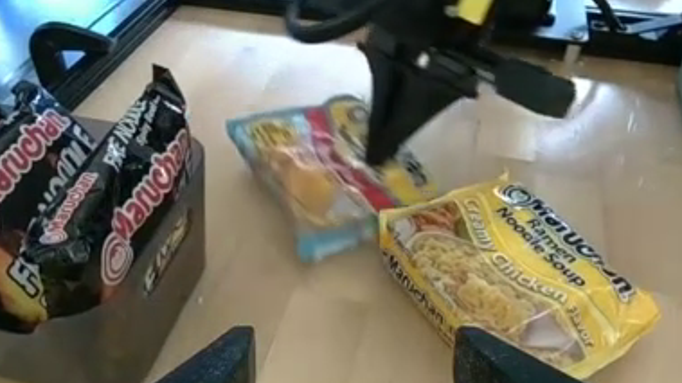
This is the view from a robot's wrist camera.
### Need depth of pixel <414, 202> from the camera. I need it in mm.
394 millimeters

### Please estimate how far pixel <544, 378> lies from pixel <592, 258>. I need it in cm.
28.1 centimeters

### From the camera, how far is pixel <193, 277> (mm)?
341 millimeters

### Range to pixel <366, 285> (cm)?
35.8 centimeters

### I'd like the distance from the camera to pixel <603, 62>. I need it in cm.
58.8 centimeters

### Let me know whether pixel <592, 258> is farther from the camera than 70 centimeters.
No

